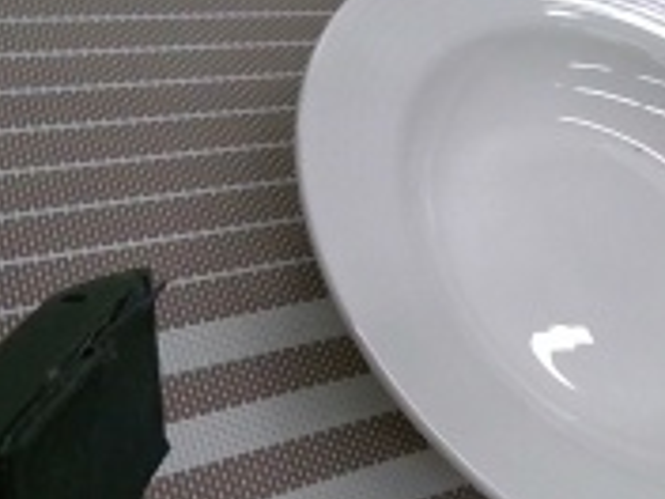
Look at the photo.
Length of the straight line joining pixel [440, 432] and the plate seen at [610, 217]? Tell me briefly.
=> Straight line: 125 mm.
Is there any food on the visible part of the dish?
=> No, the visible part of the dish is empty.
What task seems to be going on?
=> The gripper seems to be near a plate on a table, perhaps to pick it up or place something on it.
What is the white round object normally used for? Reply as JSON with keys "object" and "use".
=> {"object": "plate", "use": "serving food"}
